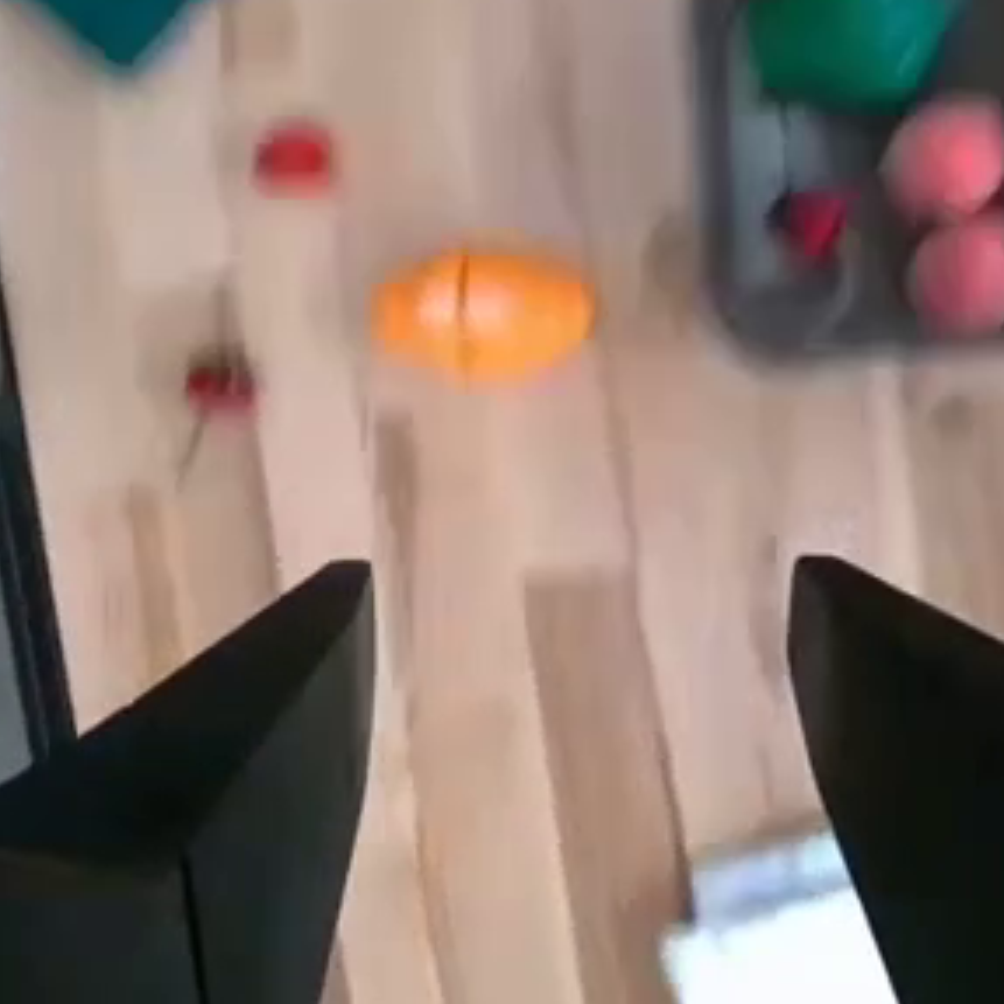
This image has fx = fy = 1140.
**Question:** For the red ball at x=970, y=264 to end up at the smooth orange segmented fruit at x=488, y=309, does it shift right or left?
**Answer:** left

**Question:** Is the smooth orange segmented fruit at x=488, y=309 too broad to fit between fingers with a 3 inches opening?
**Answer:** no

